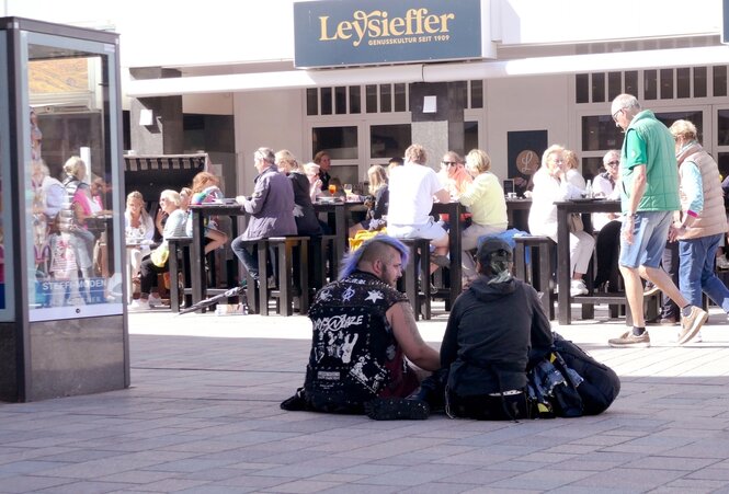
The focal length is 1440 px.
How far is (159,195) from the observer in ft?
60.1

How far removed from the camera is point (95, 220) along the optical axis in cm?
893

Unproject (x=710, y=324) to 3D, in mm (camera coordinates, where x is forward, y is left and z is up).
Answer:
(12391, -2991, -672)

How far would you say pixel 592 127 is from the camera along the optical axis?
76.5 ft

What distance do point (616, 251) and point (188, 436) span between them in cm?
695

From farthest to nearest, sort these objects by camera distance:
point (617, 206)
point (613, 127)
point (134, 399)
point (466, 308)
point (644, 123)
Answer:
point (613, 127), point (617, 206), point (644, 123), point (134, 399), point (466, 308)

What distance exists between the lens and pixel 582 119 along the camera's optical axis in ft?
76.7

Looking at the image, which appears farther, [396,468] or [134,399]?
[134,399]

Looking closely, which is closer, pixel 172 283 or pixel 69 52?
pixel 69 52

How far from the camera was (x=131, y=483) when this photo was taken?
574cm

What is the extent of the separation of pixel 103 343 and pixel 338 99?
16488 millimetres

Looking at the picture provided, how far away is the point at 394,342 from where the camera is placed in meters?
7.54

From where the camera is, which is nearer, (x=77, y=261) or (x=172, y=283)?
(x=77, y=261)

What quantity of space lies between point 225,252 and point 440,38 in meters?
4.82

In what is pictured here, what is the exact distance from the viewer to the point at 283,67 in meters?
22.4

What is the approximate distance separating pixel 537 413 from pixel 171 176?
11452 millimetres

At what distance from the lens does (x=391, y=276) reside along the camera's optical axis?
24.9 ft

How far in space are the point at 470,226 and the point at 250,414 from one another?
649 centimetres

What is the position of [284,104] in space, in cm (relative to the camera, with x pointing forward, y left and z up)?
(2542, 142, 252)

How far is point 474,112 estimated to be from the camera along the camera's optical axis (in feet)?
79.2

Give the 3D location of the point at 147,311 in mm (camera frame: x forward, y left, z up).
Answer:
(16234, 2455, -732)

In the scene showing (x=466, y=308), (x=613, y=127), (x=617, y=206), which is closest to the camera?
(x=466, y=308)

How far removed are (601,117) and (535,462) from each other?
17.7 m
